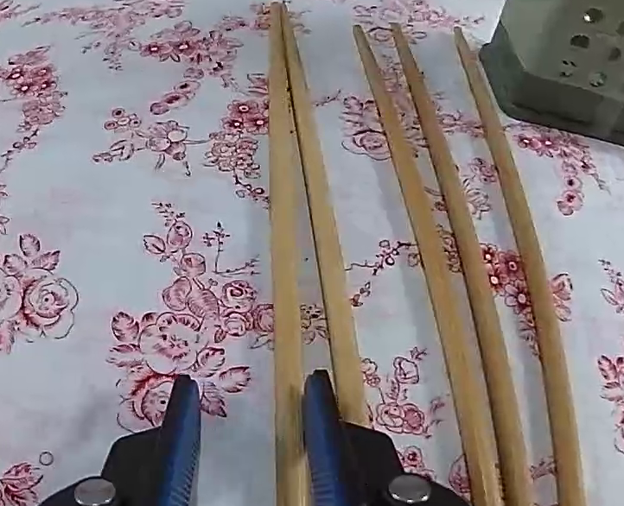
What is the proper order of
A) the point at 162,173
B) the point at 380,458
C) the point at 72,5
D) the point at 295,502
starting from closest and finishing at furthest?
the point at 380,458 → the point at 295,502 → the point at 162,173 → the point at 72,5

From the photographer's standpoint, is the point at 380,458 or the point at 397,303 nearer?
the point at 380,458

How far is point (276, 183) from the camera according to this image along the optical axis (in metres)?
0.171

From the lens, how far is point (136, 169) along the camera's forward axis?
0.166m

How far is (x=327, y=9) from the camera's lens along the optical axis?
241mm

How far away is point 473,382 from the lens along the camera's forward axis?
14.2 centimetres

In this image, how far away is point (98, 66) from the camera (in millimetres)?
194

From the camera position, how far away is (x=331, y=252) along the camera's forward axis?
0.519ft

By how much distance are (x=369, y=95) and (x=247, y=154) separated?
0.204 feet

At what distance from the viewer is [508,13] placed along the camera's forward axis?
21.9cm

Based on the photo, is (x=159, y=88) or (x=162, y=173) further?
(x=159, y=88)

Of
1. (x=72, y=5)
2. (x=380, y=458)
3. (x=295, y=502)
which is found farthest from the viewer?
(x=72, y=5)

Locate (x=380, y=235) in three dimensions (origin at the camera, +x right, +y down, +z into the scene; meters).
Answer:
(0.022, -0.006, 0.167)

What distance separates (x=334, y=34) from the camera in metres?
0.230

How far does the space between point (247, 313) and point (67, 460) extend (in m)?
0.062

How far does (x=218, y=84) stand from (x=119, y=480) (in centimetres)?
15.7

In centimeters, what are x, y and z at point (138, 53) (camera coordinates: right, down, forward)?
(-7.0, -8.4, 20.2)

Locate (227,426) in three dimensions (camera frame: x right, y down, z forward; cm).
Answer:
(-2.0, 4.2, 12.5)

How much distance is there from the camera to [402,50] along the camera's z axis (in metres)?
0.230

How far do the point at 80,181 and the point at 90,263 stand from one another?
0.109ft

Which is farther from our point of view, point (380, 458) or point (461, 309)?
point (461, 309)

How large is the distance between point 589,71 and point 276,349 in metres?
0.177

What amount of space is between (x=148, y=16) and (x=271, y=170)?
108 mm
